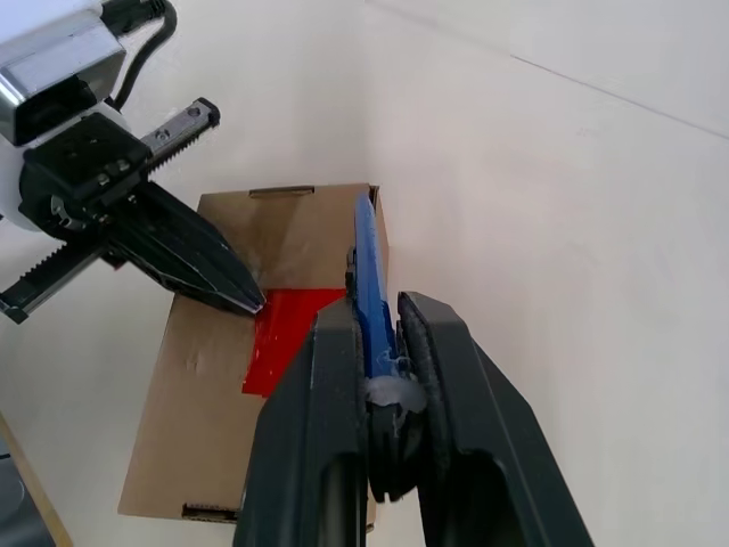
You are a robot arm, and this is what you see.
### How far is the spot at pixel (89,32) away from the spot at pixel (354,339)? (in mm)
Roughly 120 millimetres.

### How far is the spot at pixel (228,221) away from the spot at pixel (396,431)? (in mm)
Roughly 147 millimetres.

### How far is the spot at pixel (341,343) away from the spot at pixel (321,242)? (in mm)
Roughly 106 millimetres.

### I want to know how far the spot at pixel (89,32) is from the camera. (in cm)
Maybe 12.5 centimetres.

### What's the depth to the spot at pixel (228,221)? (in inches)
7.5 inches or so.

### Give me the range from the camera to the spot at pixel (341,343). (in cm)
7.1 centimetres or so.

